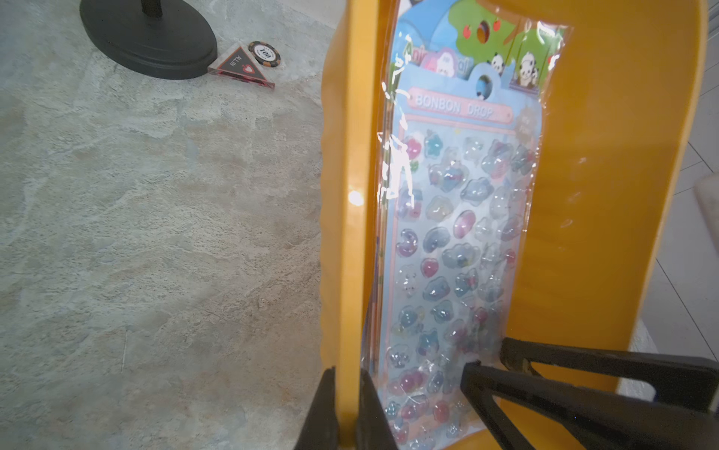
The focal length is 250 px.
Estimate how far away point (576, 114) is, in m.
0.15
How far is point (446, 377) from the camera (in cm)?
15.8
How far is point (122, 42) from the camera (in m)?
0.22
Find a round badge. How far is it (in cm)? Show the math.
Location: (263, 50)
Opposite edges: (253, 42), (276, 65)
Span in the image = √((276 − 253)² + (65 − 42)²) = 33 px
Real span ≈ 4.0 cm
Depth = focal length × real span ÷ span in the image = 250 × 4.0 ÷ 33 = 30.3 cm
